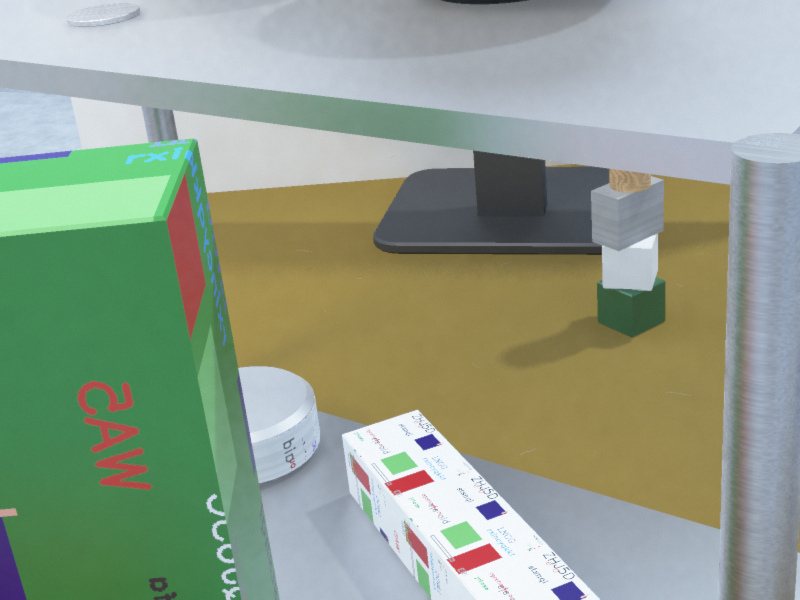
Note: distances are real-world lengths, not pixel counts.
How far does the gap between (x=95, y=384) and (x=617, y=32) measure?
0.170 meters

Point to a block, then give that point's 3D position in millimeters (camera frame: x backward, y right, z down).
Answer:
[632,308], at (-796, 154, 6)

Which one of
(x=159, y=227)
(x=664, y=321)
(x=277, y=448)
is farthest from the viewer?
(x=664, y=321)

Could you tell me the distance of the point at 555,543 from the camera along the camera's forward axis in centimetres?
60.7

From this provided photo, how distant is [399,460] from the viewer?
2.023 ft

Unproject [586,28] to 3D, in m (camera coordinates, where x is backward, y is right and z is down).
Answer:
(-0.336, 0.052, -0.076)

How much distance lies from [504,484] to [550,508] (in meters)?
0.033

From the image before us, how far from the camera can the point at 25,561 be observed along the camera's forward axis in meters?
0.286

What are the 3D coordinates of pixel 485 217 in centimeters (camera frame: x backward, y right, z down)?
(-99.1, 7.1, -6.8)

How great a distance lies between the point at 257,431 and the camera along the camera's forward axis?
0.663m

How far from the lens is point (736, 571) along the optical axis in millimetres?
280

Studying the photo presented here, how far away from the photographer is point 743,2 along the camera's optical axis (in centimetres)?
34.6

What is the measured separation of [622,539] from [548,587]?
0.323ft

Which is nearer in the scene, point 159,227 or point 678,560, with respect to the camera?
point 159,227

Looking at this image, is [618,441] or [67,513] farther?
[618,441]

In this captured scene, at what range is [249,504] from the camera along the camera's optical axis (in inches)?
12.58

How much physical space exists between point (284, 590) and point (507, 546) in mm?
121

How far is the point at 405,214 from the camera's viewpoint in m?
1.014
